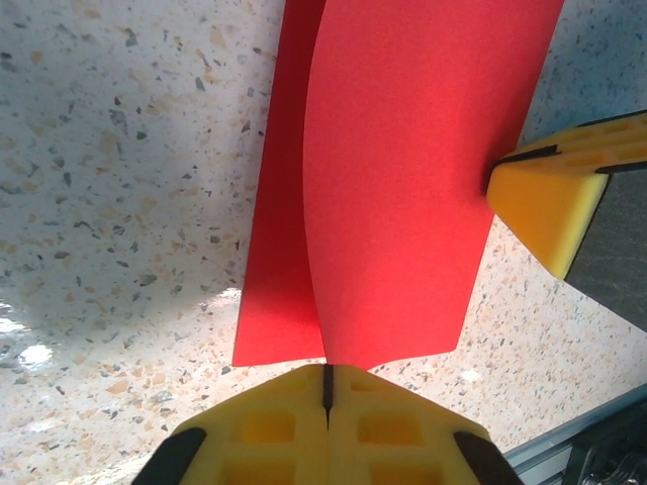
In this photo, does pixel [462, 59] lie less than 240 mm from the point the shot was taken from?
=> Yep
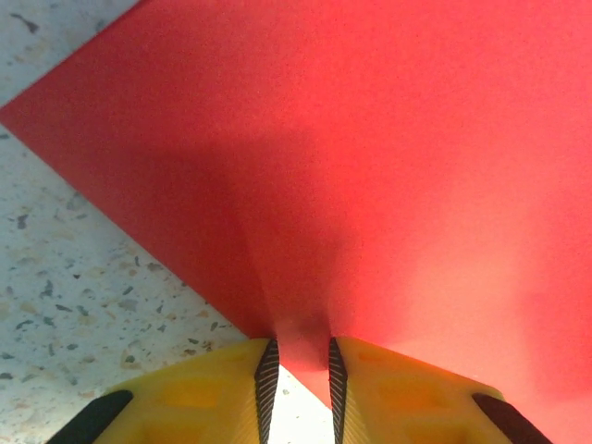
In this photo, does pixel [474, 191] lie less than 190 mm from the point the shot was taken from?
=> Yep
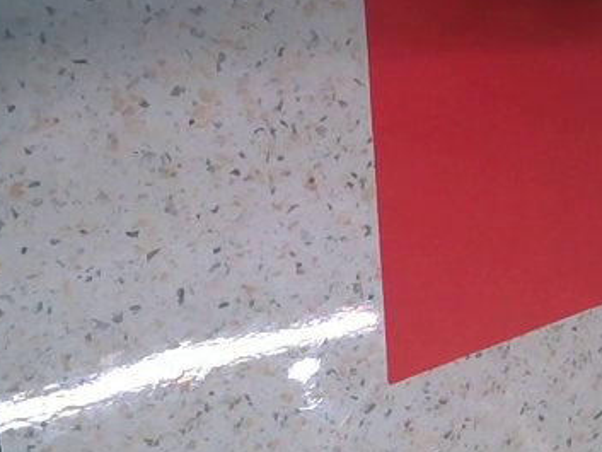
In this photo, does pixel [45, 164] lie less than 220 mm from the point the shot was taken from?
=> Yep
